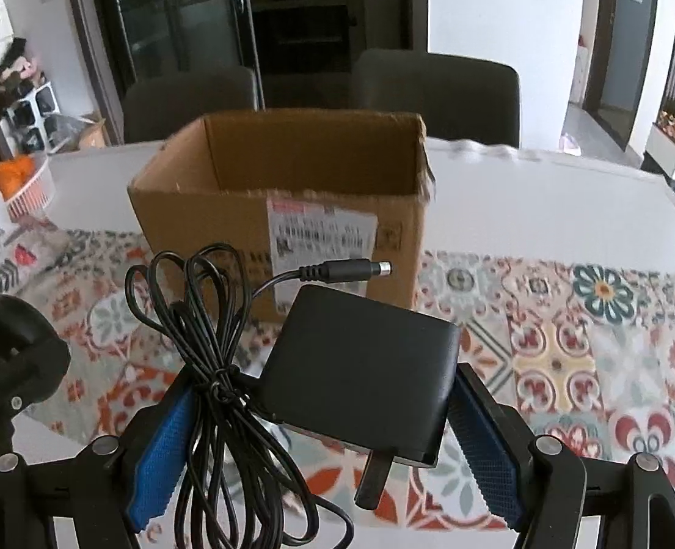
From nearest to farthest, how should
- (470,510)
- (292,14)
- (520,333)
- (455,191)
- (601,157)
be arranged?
1. (470,510)
2. (520,333)
3. (455,191)
4. (601,157)
5. (292,14)

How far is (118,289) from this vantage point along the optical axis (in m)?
0.40

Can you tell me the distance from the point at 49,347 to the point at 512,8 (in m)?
1.53

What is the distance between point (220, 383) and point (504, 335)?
304 mm

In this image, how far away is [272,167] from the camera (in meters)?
0.39

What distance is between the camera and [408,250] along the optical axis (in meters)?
0.25

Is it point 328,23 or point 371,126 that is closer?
point 371,126

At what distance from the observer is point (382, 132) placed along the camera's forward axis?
340 mm

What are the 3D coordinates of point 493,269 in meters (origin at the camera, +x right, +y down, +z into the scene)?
(0.173, -0.005, 0.395)

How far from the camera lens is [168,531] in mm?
218

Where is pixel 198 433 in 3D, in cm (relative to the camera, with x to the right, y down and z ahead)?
(-4.0, 4.7, 9.8)

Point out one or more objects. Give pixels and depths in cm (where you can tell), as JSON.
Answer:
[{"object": "bundled cable", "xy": [216, 399]}, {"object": "open cardboard box", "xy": [284, 210], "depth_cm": 24.6}, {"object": "black power adapter", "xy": [361, 374], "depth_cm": 9.6}, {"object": "patterned table runner", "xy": [595, 356], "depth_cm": 30.5}]

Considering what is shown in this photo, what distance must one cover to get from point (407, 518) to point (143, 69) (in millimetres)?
2008

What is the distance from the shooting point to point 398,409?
93 millimetres

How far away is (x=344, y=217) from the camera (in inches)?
9.55

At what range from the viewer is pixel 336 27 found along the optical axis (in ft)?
8.85

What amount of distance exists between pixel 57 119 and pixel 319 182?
73.24 inches

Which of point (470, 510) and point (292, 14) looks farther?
point (292, 14)
